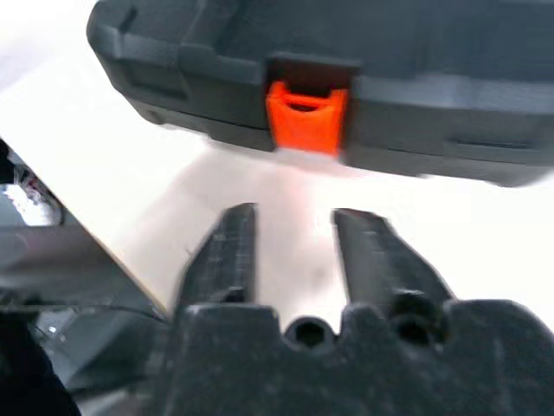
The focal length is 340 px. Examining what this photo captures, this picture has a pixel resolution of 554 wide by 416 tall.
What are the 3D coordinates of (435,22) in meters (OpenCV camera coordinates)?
(0.060, -0.066, 0.124)

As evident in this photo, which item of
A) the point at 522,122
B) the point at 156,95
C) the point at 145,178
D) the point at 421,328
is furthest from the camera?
the point at 145,178

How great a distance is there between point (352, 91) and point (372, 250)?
0.065 m

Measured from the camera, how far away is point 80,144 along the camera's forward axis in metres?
0.201

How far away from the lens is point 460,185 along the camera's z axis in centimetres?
15.7

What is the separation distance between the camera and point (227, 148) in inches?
7.29

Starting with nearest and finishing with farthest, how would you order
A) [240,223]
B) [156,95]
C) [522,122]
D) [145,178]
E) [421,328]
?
[421,328] < [240,223] < [522,122] < [156,95] < [145,178]

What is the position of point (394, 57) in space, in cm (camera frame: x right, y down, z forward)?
(4.3, -5.1, 12.0)

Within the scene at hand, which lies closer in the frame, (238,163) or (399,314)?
(399,314)

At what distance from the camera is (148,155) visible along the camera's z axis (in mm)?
191

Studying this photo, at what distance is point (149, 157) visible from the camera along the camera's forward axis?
190 millimetres

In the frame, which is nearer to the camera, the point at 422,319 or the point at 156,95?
the point at 422,319

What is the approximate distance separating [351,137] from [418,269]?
7.6 cm

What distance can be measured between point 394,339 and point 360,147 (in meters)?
0.099

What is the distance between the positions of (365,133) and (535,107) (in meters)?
0.055

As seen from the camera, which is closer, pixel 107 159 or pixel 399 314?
pixel 399 314

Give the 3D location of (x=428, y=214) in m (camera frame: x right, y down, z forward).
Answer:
(0.070, 0.005, 0.154)

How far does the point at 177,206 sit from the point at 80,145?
7.7 cm

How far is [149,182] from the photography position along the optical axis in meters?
0.183

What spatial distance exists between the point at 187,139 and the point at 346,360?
0.161 m

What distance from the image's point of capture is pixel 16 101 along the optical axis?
0.224 m

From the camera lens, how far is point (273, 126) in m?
0.142

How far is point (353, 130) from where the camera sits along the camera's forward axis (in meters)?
0.135
